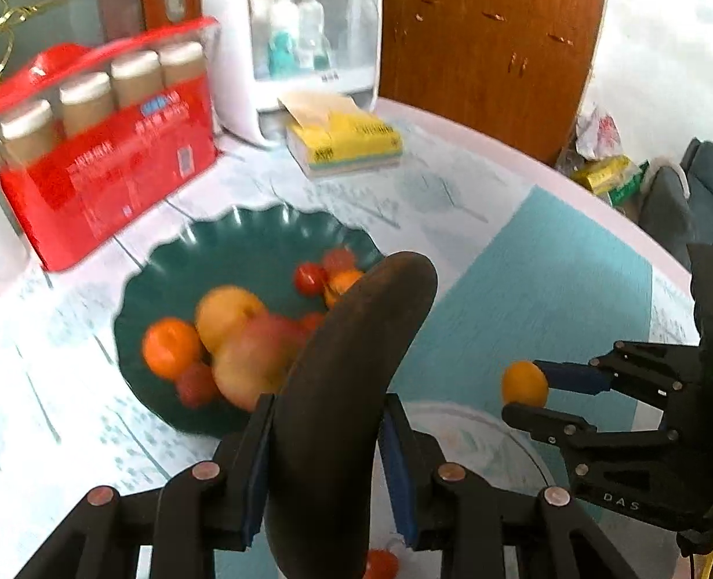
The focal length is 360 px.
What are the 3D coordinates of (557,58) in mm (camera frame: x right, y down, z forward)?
(982, -1110, 1239)

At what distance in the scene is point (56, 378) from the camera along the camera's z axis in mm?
224

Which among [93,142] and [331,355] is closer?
[331,355]

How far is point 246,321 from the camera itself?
0.748 ft

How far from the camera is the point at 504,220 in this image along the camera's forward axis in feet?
1.372

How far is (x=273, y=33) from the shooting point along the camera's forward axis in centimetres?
45.1

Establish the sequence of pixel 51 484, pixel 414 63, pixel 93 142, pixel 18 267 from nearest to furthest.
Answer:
pixel 51 484
pixel 93 142
pixel 18 267
pixel 414 63

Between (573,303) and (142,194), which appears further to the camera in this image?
(142,194)

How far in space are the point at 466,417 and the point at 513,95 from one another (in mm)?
1803

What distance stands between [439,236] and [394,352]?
28.1 cm

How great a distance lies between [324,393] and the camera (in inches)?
4.02

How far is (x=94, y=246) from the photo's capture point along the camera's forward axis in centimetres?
32.7

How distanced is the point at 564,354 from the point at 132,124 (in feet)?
1.598

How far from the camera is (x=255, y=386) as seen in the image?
0.187 meters

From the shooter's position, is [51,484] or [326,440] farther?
[51,484]

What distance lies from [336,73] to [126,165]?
1.046 ft

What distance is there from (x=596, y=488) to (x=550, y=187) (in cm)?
50.3

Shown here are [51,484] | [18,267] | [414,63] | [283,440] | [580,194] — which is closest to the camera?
[283,440]

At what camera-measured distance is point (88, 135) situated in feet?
0.820

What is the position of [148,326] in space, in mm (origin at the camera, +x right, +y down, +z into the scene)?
(-170, 28, 256)

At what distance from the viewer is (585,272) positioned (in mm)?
372

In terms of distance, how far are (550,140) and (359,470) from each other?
1926 mm

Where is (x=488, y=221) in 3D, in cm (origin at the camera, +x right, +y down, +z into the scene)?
(16.2, -8.5, 41.2)
